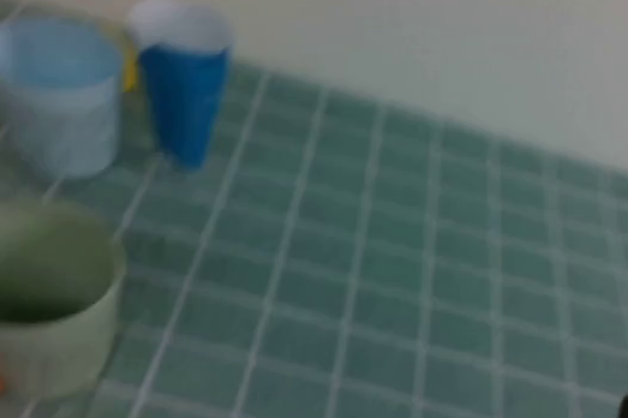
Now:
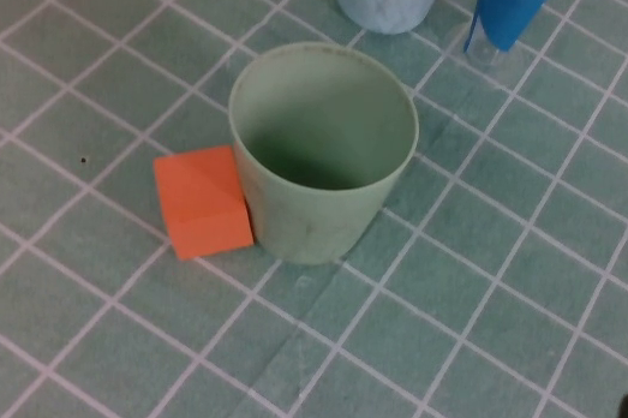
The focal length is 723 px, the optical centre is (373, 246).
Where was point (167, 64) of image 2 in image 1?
out of view
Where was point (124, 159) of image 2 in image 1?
out of view
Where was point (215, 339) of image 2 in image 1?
out of view
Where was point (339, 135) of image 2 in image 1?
[57, 271]
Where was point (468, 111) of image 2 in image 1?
[182, 225]
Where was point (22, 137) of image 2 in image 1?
out of view
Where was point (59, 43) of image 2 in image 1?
out of view
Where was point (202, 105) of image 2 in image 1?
out of view
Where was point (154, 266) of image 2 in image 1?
out of view
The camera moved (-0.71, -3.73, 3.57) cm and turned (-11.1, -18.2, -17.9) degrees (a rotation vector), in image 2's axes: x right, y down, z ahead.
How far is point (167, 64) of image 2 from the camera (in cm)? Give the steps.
In image 1: out of view, so can't triangulate
Estimated depth ≈ 40.6 cm
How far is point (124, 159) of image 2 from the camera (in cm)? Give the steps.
In image 1: out of view, so can't triangulate
Estimated depth ≈ 37.3 cm
